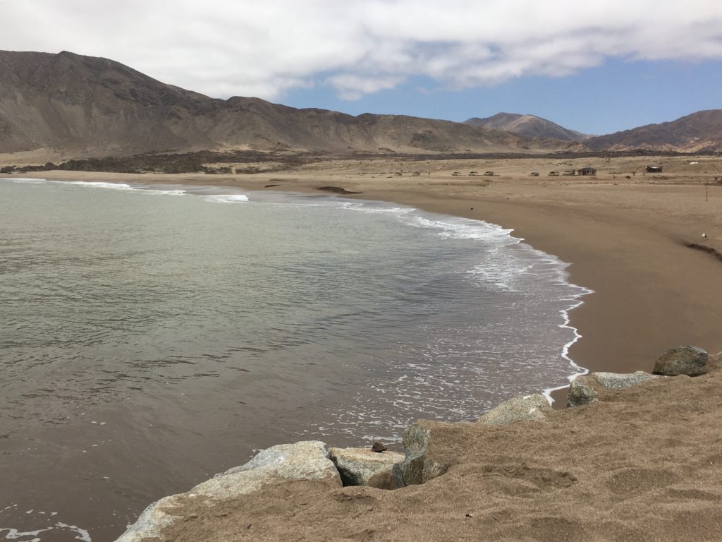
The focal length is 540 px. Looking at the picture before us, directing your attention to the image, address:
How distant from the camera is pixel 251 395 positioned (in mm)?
7078

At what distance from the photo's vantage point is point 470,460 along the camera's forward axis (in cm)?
459

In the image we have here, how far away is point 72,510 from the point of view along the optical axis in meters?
4.77

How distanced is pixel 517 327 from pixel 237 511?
22.5 feet

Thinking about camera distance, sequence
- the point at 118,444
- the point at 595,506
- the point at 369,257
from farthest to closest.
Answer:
1. the point at 369,257
2. the point at 118,444
3. the point at 595,506

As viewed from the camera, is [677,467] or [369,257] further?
[369,257]

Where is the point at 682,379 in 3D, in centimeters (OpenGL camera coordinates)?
(359, -121, -600)

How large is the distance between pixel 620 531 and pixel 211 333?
7.61m

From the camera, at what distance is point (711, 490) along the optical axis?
3.58 metres

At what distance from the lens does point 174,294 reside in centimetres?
1234

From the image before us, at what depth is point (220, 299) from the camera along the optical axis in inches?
468

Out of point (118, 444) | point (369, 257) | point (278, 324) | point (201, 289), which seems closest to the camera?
point (118, 444)

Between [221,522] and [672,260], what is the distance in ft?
45.3

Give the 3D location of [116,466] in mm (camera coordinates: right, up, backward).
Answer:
(-2487, -1985, -5473)

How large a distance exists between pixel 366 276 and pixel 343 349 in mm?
5486

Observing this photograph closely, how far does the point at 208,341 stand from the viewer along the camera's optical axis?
9172 mm

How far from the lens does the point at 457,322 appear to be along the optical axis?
10.2m

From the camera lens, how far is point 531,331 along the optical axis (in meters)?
9.62

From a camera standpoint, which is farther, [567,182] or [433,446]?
[567,182]

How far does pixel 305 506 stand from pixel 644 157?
80529 mm

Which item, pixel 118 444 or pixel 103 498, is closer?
pixel 103 498

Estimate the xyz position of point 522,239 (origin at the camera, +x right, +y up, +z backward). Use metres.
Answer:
(6.14, 1.20, -20.48)

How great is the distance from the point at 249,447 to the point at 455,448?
2324 millimetres
